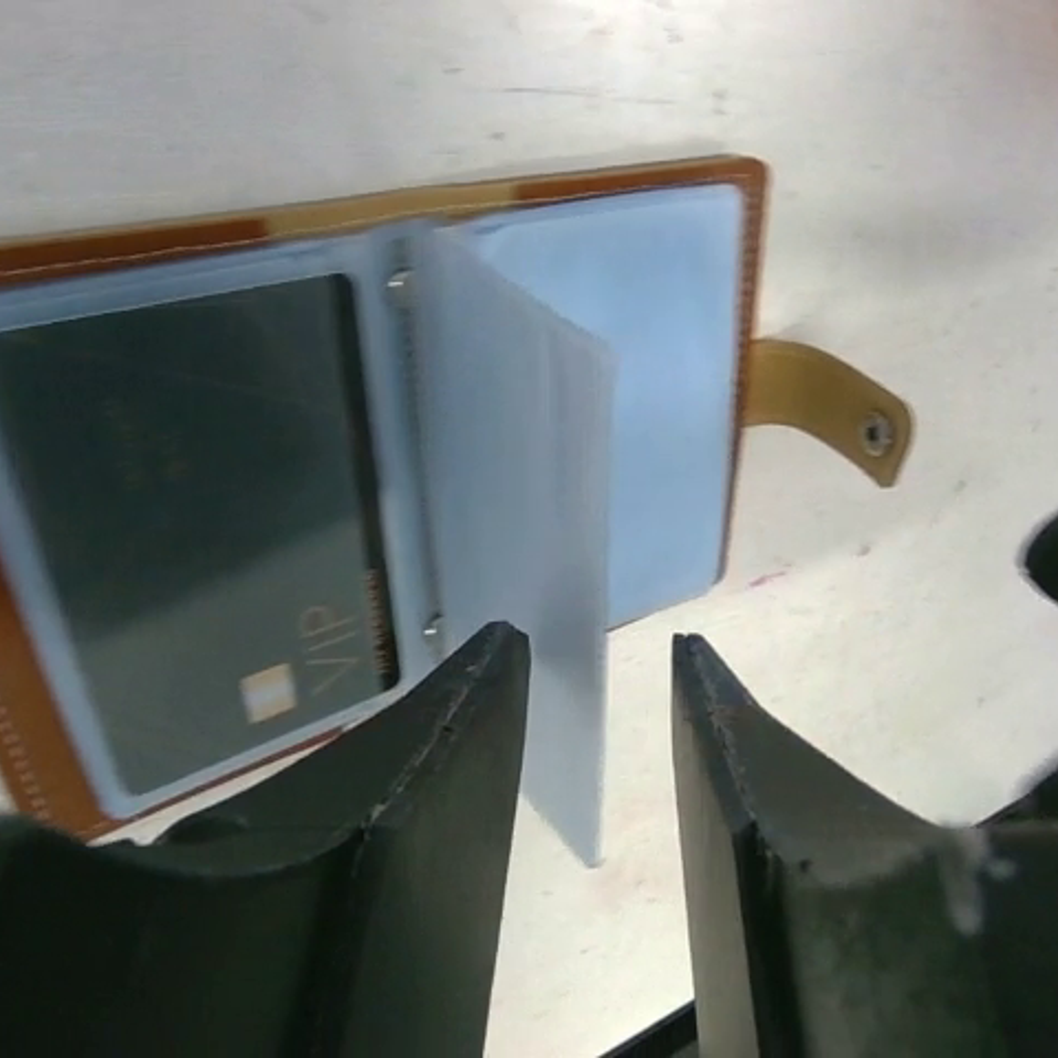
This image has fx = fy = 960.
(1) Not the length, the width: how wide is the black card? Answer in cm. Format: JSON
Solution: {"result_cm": 5.2}
